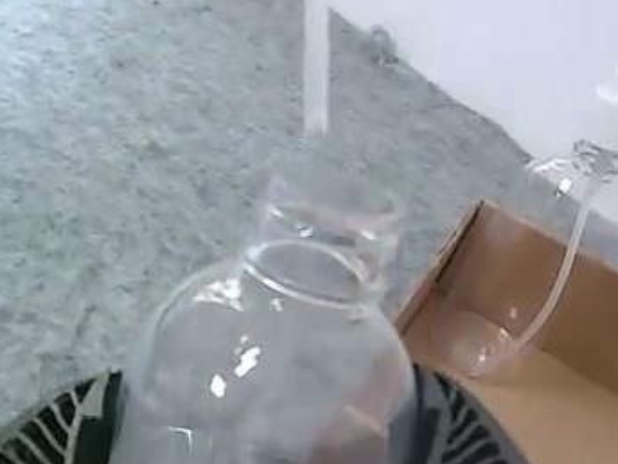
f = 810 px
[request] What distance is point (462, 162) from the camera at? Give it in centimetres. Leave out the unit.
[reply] 49.3
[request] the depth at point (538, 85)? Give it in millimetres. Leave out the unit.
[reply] 546
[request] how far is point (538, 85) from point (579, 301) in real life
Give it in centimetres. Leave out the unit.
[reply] 23.7
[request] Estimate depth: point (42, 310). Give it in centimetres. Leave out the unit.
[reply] 28.2
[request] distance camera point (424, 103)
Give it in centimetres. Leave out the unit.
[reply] 53.8
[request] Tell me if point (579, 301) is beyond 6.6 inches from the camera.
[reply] yes
